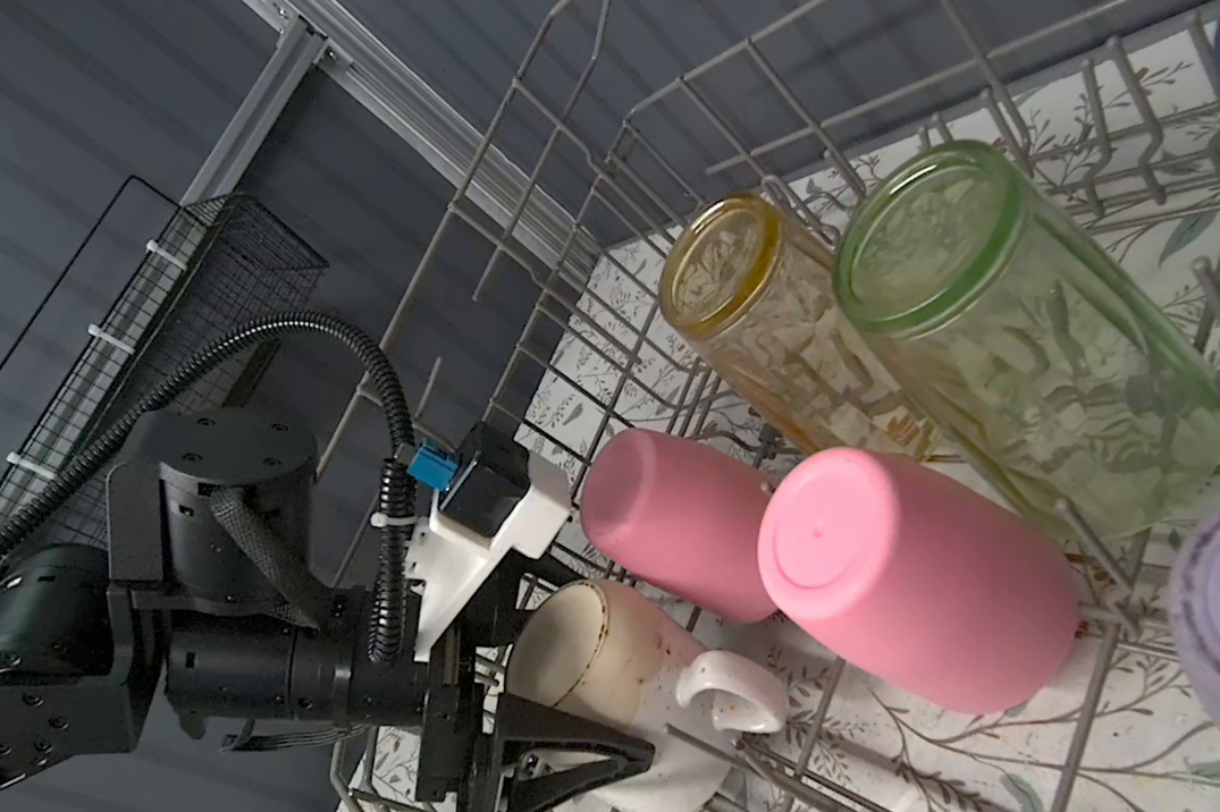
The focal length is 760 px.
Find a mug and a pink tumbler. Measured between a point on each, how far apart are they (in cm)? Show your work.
Mug: pixel (604, 661), depth ≈ 33.2 cm
Pink tumbler: pixel (899, 566), depth ≈ 23.9 cm
Gap across the image ≈ 10.5 cm
Depth gap = 33.2 - 23.9 = 9.3 cm
Total distance = √(gap across the image² + depth gap²) = √(10.5² + 9.3²) = 14.0 cm
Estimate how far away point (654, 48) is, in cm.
65.8
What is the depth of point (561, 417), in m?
0.800
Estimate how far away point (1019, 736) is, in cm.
32.2
